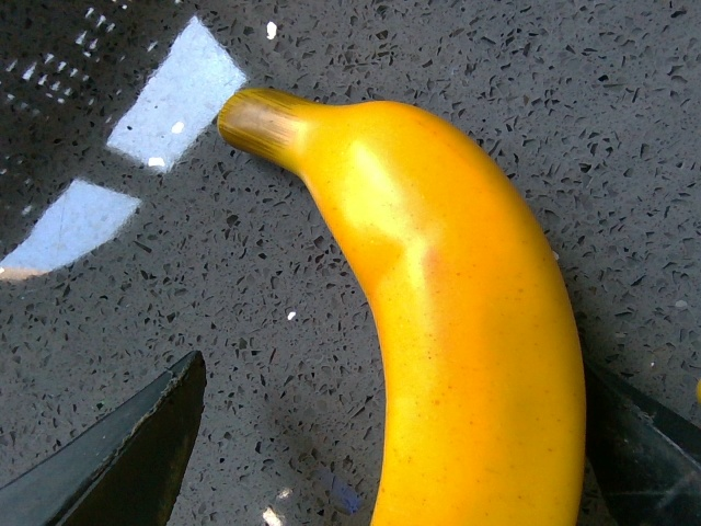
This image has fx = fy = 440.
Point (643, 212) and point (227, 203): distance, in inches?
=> approx 4.1 inches
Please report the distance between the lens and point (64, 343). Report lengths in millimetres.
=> Roughly 124 millimetres from the viewpoint.
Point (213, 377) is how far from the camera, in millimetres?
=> Depth: 117 millimetres.
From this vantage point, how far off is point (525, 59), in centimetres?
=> Its depth is about 11.0 centimetres.
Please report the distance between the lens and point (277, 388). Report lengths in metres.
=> Depth: 0.113 metres.
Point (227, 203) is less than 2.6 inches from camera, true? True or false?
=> false
